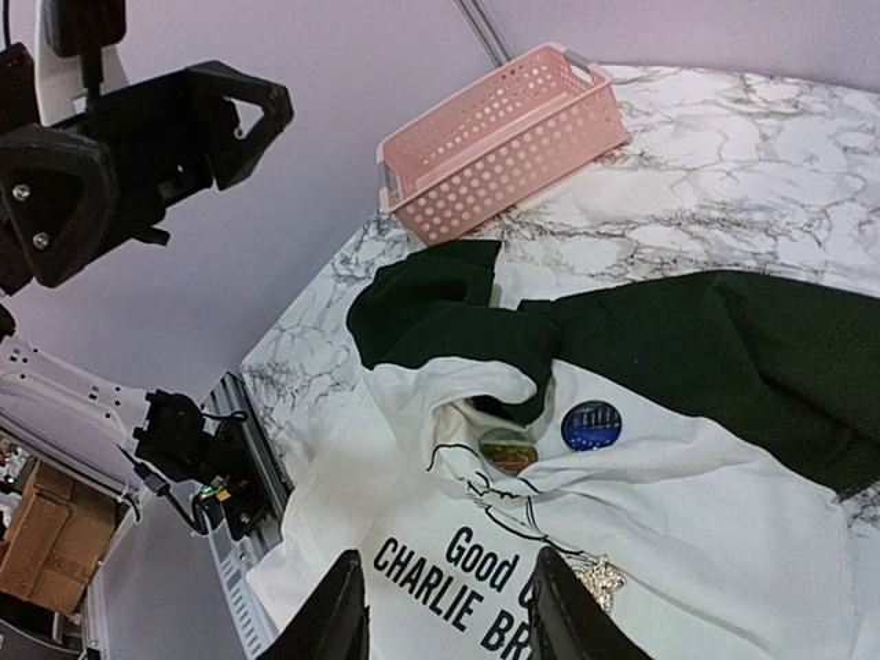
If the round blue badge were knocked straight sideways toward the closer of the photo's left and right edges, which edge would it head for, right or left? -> Right
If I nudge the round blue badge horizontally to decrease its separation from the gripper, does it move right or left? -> Left
